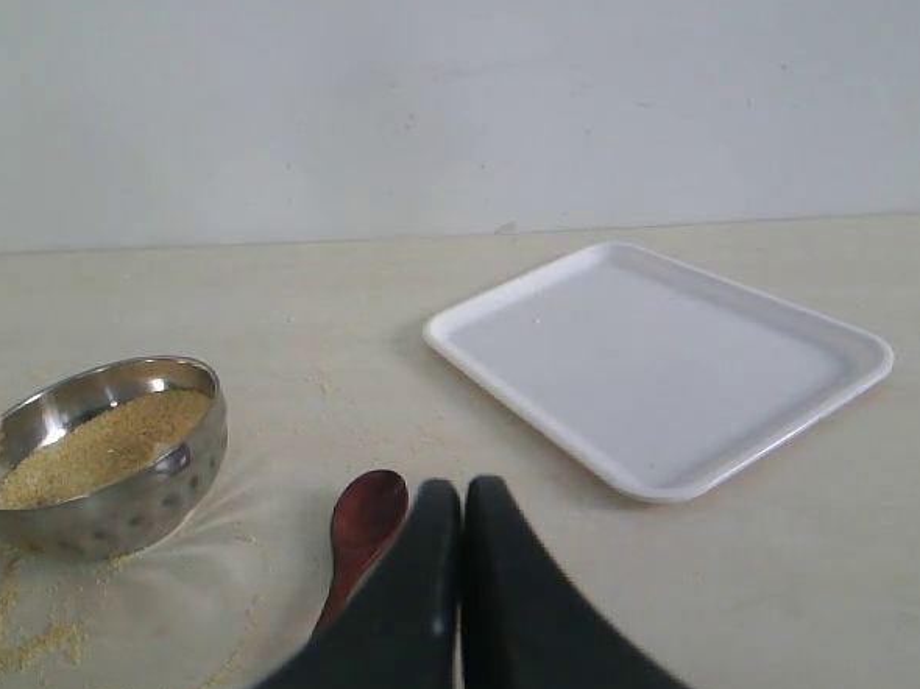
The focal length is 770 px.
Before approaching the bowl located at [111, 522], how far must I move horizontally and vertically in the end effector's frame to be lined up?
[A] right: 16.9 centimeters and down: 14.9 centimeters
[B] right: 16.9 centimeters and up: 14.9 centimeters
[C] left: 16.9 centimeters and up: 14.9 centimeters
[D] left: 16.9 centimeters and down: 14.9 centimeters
D
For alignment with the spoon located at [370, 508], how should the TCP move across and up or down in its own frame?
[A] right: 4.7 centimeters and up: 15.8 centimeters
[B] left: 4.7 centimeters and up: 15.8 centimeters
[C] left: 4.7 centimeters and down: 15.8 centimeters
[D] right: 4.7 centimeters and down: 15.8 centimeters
C
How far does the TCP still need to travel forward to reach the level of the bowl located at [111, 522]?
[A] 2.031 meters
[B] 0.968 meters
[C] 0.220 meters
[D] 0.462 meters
C
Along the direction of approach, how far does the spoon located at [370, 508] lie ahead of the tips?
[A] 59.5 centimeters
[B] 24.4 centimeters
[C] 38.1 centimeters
B
